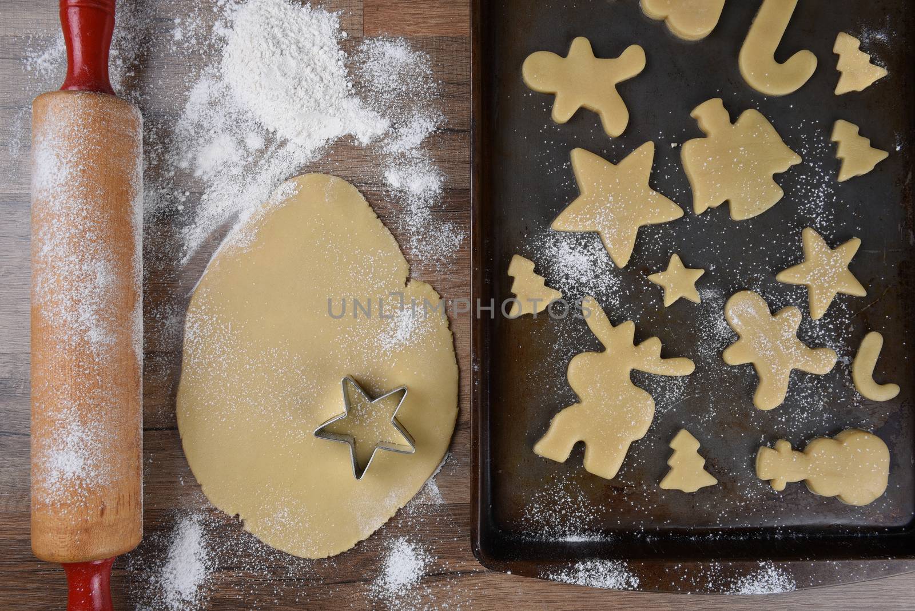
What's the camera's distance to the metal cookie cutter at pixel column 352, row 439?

13.5 inches

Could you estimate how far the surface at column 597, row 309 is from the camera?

13.5 inches

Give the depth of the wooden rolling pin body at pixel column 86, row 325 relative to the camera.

12.3 inches

